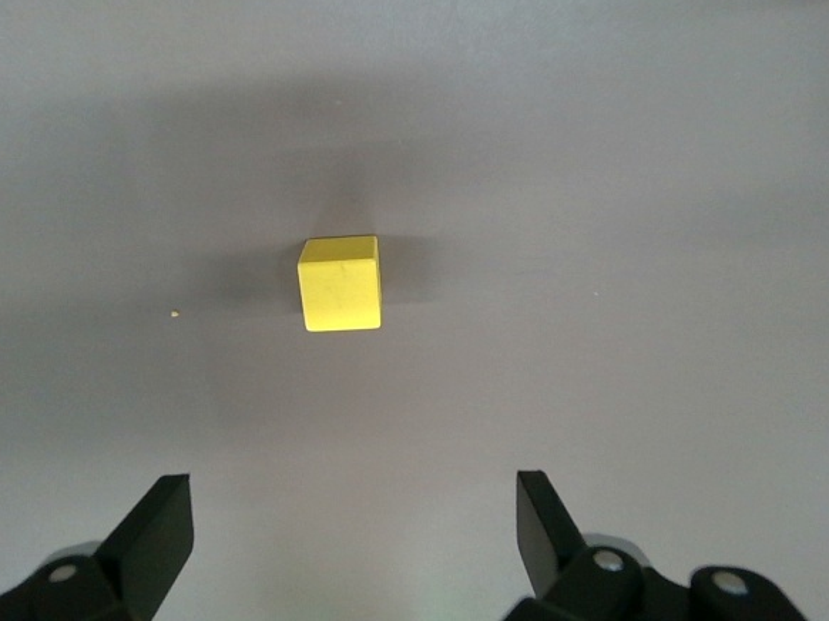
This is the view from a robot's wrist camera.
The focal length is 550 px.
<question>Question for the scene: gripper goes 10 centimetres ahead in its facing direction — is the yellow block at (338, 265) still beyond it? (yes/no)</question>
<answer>Yes</answer>
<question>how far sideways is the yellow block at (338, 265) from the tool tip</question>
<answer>0.020 metres to the left</answer>
